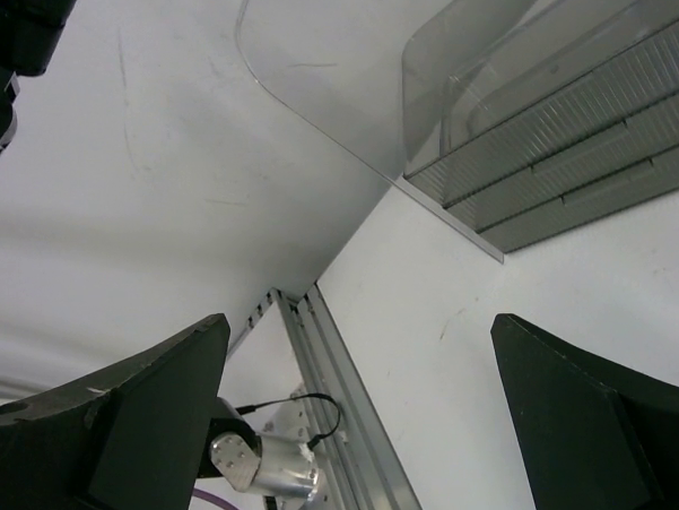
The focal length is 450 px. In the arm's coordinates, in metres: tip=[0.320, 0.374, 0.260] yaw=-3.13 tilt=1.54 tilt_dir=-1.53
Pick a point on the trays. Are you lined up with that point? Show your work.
Trays: at (563, 128)
Where the gripper would land if it went straight down: (647, 466)
Gap right in the image ~ 0.062 m (measured in the arm's xy plane; from this camera angle, the point appears left of the landing spot)
Gap up in the image ~ 0.181 m
Image right, in the arm's axes = (cos(yaw), sin(yaw)) = (cos(-3.13), sin(-3.13)) = (-1.000, -0.012)
Image up, in the arm's axes = (-sin(yaw), cos(yaw)) = (0.012, -1.000)
Move = gap right * image right + gap up * image up = 0.062 * (-1.000, -0.012) + 0.181 * (0.012, -1.000) = (-0.060, -0.182) m
Goal = tip + move = (0.320, 0.374) + (-0.060, -0.182) = (0.260, 0.192) m
Distance to move = sqrt((-0.060)**2 + (-0.182)**2) = 0.192 m
Lined up (within 0.02 m)? 0.192 >= 0.02, so no
